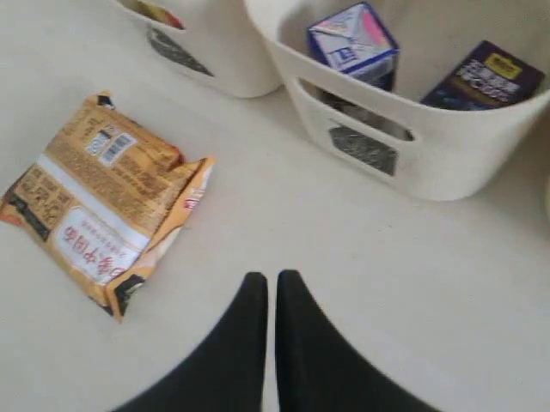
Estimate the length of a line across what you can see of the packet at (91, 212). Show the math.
Physical size ≈ 12.7 cm
Edges: (58, 263), (146, 130)
Apparent size = √((146 - 58)² + (263 - 130)²) = 159 px
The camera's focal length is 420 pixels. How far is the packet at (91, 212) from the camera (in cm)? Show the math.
Distance = focal length · physical size / apparent size = 420 · 12.7 / 159 = 33.5 cm
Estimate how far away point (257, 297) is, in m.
0.099
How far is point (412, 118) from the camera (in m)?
0.201
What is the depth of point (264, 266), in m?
0.332
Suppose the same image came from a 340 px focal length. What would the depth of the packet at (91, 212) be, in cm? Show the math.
Distance = focal length · physical size / apparent size = 340 · 12.7 / 159 = 27.2 cm
